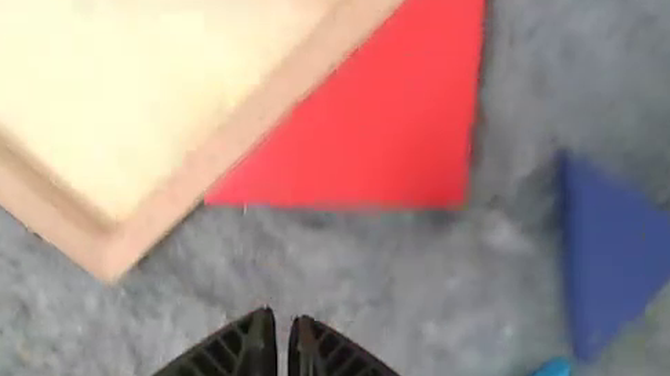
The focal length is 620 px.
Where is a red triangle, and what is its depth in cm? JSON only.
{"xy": [379, 137], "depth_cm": 16.2}
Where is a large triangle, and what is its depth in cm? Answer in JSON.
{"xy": [627, 247], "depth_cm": 17.1}
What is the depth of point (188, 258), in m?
0.180
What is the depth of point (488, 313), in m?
0.187
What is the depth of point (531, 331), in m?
0.189
